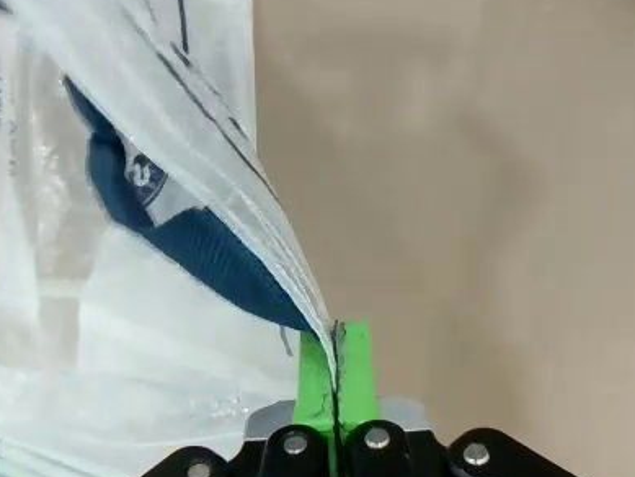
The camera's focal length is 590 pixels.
[request] How far is point (485, 445) from point (555, 433)?
a. 31.0 centimetres b. 18.1 centimetres
[reply] a
[request] How far back from the lens is point (485, 445)?
a. 9.7 centimetres b. 19.5 centimetres c. 78.9 centimetres d. 39.2 centimetres
[reply] a
[request] Guess how far point (614, 64) is from the lens.
a. 31.2 centimetres b. 14.9 centimetres c. 7.1 centimetres
[reply] a
[request] Give me the depth of point (456, 288).
a. 35.1 centimetres b. 21.9 centimetres c. 56.0 centimetres d. 89.6 centimetres
[reply] a
[request] Depth reading at point (555, 433)?
a. 21.1 centimetres b. 62.0 centimetres c. 106.4 centimetres d. 36.2 centimetres
[reply] d
[request] Point (562, 458) is how far from the camera?
a. 36.5 centimetres b. 54.8 centimetres
[reply] a
